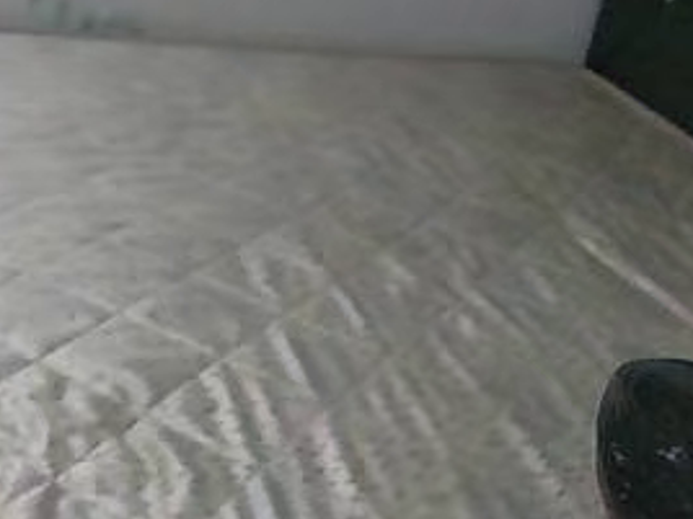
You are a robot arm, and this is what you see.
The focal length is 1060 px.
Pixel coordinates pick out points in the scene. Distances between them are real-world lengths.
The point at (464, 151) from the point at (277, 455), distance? 663 mm
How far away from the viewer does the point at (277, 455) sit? 703 mm
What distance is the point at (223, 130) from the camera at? 1197 mm
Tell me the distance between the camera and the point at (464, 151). 1285 mm
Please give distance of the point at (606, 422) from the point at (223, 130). 1115 mm
